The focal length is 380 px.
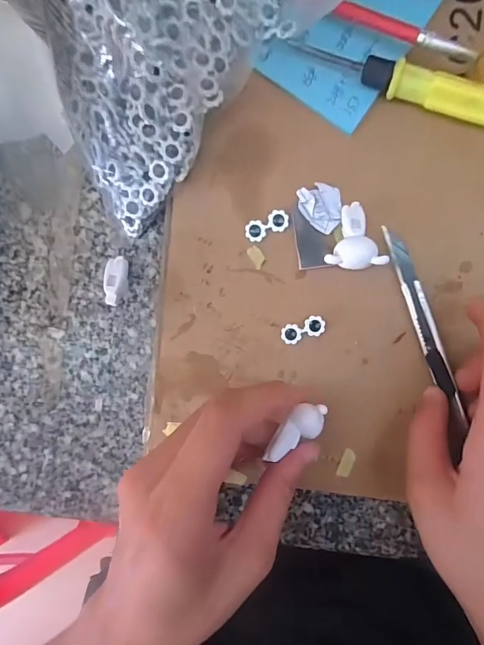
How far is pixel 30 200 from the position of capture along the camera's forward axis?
0.866 ft

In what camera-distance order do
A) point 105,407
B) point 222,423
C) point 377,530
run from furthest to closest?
1. point 105,407
2. point 377,530
3. point 222,423

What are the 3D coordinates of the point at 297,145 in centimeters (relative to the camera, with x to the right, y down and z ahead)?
(3.4, -10.4, 23.5)

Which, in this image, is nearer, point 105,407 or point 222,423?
point 222,423

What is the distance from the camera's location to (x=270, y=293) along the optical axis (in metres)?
0.229

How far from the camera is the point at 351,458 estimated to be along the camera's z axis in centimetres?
21.6

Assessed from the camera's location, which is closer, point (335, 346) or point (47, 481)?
point (335, 346)

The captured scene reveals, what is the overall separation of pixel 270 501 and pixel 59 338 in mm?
170

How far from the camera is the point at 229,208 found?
0.771 ft

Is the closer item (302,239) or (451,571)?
(451,571)

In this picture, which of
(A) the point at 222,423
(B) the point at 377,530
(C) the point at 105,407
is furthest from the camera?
(C) the point at 105,407

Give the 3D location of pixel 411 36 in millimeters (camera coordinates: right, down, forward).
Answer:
(93, -153, 213)

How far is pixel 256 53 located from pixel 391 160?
10.0 centimetres

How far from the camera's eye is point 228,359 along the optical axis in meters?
0.228

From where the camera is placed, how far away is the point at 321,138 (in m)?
0.232

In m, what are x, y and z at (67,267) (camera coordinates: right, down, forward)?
(-0.108, -0.033, 0.256)

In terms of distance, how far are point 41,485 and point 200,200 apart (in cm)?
20.6

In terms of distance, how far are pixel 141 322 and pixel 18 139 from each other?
13.7 cm

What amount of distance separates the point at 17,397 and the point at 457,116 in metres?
0.312

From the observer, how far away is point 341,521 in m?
0.217

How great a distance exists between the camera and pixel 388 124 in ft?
0.739

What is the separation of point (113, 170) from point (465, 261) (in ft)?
0.680

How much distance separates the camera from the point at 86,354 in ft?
0.820
